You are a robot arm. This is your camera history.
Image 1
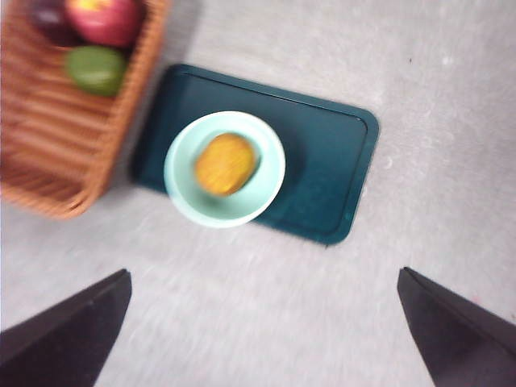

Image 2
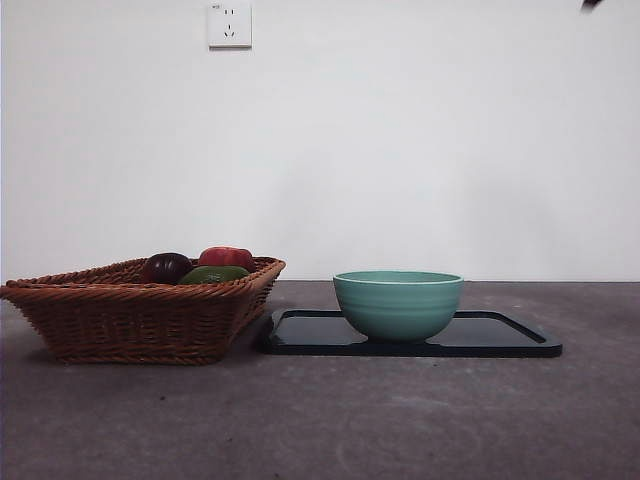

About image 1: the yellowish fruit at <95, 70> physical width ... 0.066m.
